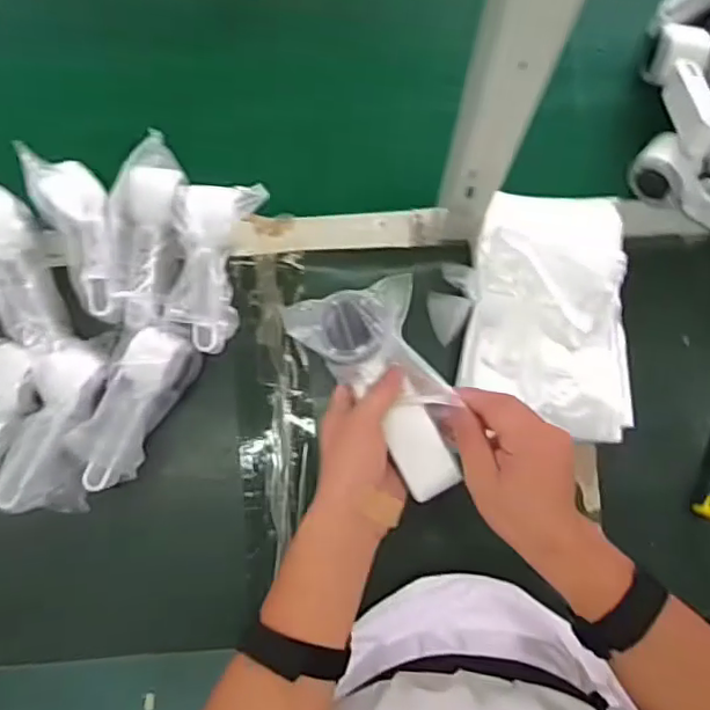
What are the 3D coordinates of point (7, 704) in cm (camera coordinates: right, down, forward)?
(-68.7, 69.4, 138.1)

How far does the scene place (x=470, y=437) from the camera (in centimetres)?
47.7

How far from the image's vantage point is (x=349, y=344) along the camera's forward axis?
1.715ft

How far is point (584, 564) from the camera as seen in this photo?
18.07 inches

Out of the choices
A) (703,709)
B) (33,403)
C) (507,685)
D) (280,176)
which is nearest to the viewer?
(703,709)

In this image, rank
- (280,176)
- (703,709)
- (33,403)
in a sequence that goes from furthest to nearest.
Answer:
(280,176) → (33,403) → (703,709)

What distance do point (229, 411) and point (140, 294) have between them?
15.0 cm

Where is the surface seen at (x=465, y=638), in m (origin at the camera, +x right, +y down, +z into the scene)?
(0.088, 0.227, 0.540)

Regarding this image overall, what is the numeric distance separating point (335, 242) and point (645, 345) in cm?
35.5

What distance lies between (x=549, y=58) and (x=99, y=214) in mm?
476

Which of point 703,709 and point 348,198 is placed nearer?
point 703,709

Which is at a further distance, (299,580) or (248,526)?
(248,526)

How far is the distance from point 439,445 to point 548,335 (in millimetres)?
228

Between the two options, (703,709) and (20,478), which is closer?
(703,709)

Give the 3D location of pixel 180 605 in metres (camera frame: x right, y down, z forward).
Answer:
(-0.184, 0.264, 0.729)

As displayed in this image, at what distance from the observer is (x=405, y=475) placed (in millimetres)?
511

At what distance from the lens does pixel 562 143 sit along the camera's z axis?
0.847 meters

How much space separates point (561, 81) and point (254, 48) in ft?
1.141

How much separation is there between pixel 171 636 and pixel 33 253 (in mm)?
417

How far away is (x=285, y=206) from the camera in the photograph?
2.493ft

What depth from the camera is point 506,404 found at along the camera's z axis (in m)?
0.481

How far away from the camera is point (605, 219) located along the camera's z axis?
26.83 inches

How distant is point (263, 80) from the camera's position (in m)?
0.710
